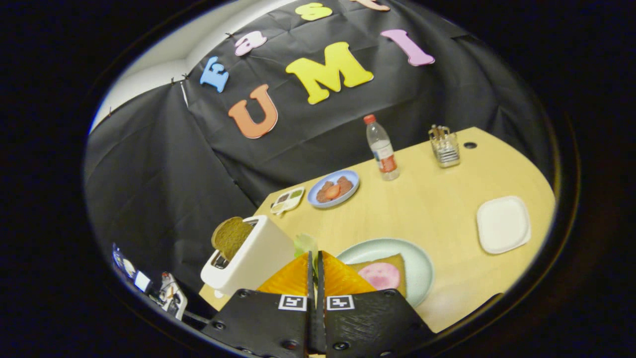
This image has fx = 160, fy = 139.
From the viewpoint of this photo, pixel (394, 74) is 53.5 cm away.
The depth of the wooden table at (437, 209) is 29.5 cm.
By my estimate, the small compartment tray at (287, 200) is 67.9 cm from the camera.
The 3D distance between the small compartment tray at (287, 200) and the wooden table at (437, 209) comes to 56.6 cm.
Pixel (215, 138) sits 85.7 cm from the camera.
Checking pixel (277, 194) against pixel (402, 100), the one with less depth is pixel (402, 100).
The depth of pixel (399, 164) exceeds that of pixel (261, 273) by 34.2 cm.
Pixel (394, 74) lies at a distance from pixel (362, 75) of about 16.0 cm.
